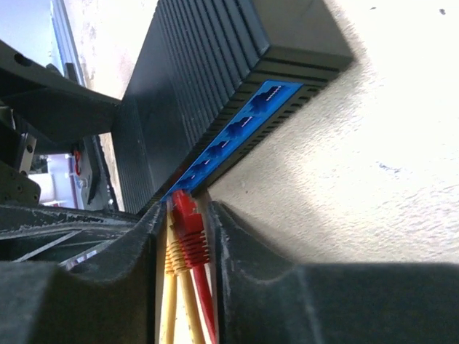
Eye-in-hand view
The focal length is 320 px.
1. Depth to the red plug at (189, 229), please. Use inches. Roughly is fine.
About 6 inches
